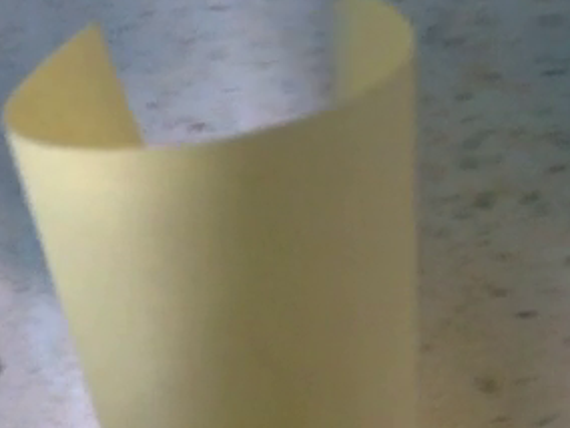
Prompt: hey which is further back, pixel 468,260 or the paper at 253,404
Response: pixel 468,260

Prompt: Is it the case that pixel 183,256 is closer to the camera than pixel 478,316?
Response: yep

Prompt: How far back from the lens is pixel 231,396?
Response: around 47 millimetres

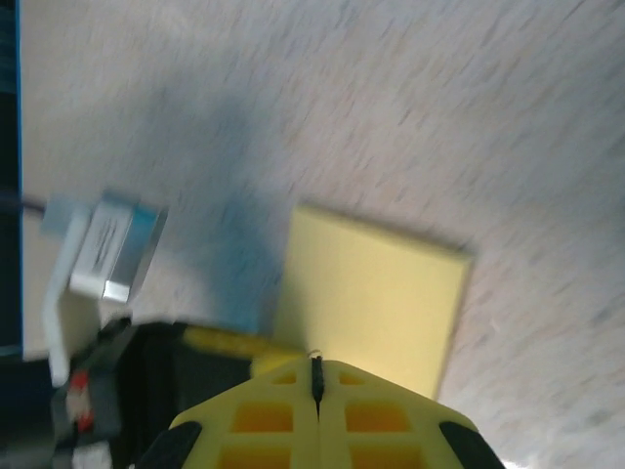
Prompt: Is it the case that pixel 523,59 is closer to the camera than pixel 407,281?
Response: yep

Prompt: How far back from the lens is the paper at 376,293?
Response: around 171 millimetres

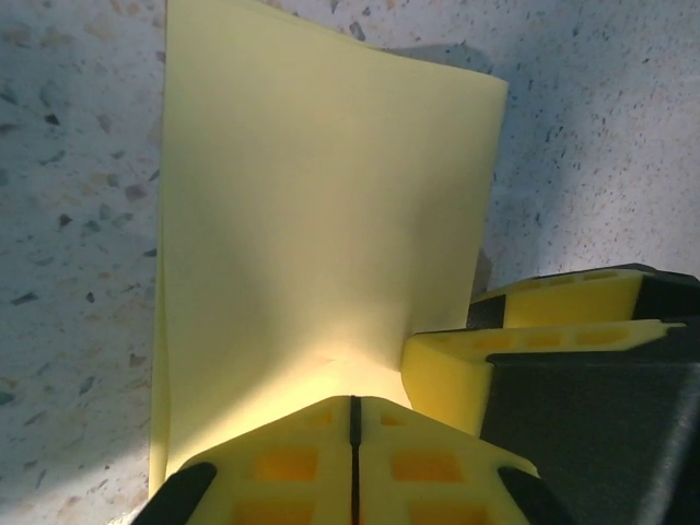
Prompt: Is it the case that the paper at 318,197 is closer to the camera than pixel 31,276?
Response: nope

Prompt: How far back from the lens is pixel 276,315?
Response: around 101 millimetres

